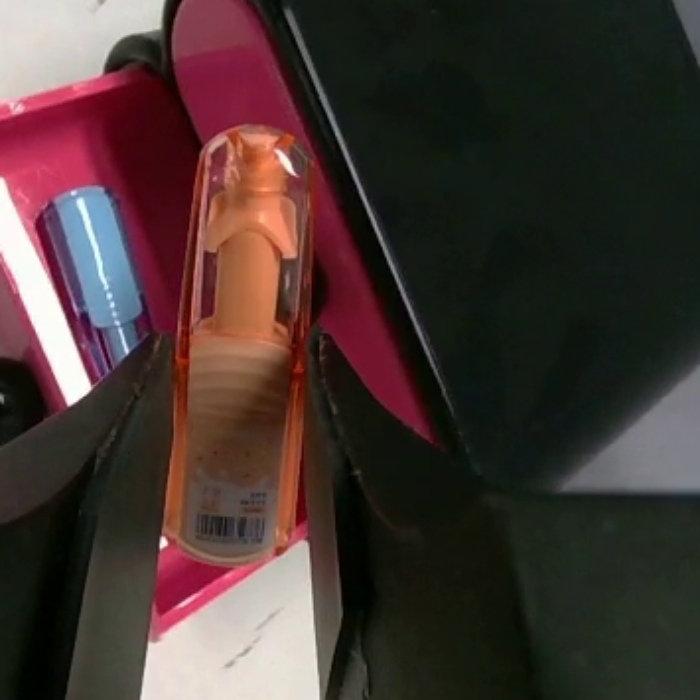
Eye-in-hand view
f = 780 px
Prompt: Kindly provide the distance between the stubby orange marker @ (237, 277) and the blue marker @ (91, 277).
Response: I get 13.3 cm.

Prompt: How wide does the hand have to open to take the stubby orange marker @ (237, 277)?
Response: I'd say 2.3 cm.

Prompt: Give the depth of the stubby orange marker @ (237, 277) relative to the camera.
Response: The depth is 14.2 cm.

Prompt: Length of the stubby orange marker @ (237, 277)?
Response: It measures roughly 8.1 cm.

